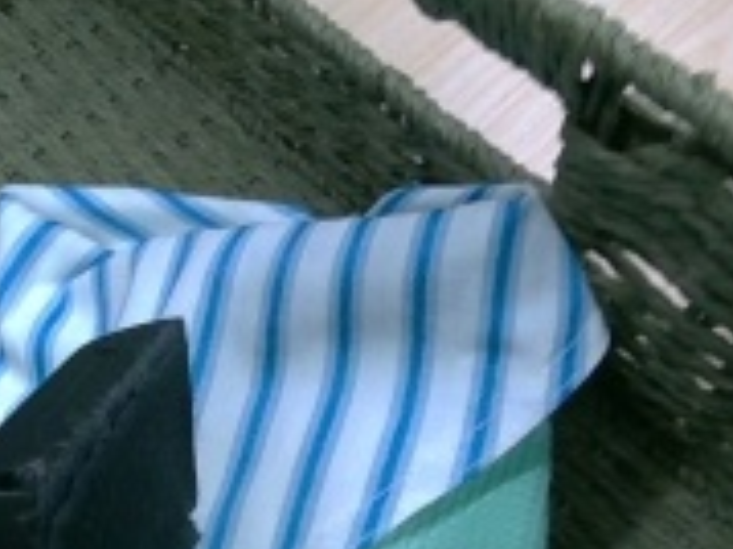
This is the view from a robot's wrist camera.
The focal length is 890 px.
(1) Could you estimate how far the point at (x=341, y=137) is from the camera?
Solution: I'd estimate 22cm.
(2) what depth is the blue-and-white striped cloth at pixel (x=350, y=362) at
Solution: The blue-and-white striped cloth at pixel (x=350, y=362) sits about 17cm away.
(3) nearer the camera? the point at (x=321, y=403) or the point at (x=264, y=100)
Solution: The nearer one is the point at (x=321, y=403).
(4) Who's closer to the camera, the point at (x=362, y=374) or the point at (x=653, y=239)?
Solution: Closer: the point at (x=653, y=239)
(5) Distance between the point at (x=370, y=448) and the blue-and-white striped cloth at pixel (x=350, y=362) please
Solution: Around 2cm.
(6) What depth does the camera see the point at (x=378, y=358) at?
Solution: Approximately 17cm.
